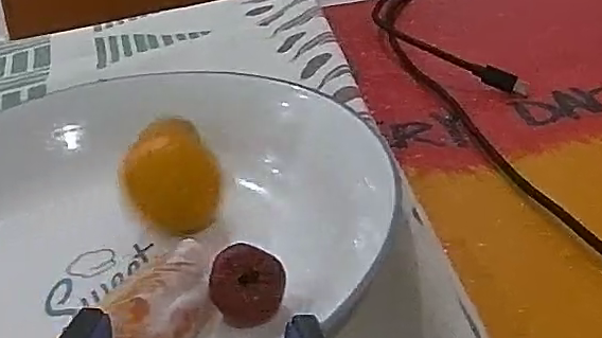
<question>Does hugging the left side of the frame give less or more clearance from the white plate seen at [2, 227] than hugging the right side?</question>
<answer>less</answer>
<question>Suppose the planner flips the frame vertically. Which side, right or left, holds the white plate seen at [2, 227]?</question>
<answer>left</answer>
